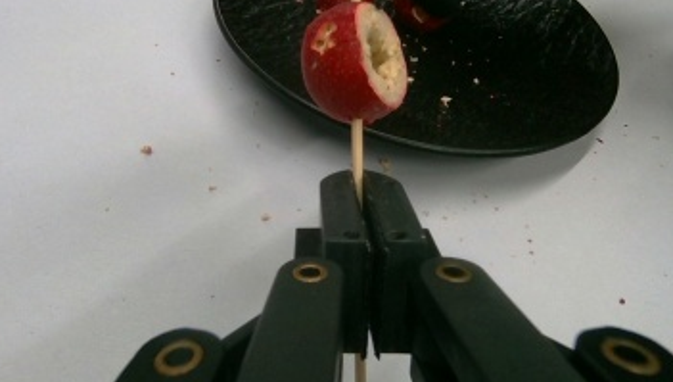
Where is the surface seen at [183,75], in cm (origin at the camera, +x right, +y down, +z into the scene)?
(-7.2, -5.4, 18.9)

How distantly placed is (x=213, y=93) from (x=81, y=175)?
6.6 cm

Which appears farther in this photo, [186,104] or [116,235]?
[186,104]

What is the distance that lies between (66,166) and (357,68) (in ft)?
0.423

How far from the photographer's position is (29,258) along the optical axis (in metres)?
0.128

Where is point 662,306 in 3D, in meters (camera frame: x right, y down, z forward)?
(0.120, 0.042, 0.160)

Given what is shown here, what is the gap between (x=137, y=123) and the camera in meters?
0.168

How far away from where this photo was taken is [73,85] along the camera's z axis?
0.572 ft

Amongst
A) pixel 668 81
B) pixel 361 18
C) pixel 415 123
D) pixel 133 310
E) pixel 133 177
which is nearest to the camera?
pixel 361 18

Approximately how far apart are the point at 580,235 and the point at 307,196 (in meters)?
0.112

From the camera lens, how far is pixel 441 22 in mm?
223

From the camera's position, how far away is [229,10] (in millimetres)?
187

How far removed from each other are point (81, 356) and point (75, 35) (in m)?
0.156

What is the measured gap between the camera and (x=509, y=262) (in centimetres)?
16.0

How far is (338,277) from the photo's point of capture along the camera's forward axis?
7.1 cm

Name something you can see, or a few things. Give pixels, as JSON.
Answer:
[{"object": "skewer", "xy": [353, 148]}]

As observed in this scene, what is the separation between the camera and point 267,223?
15.1cm

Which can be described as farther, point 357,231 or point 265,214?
point 265,214
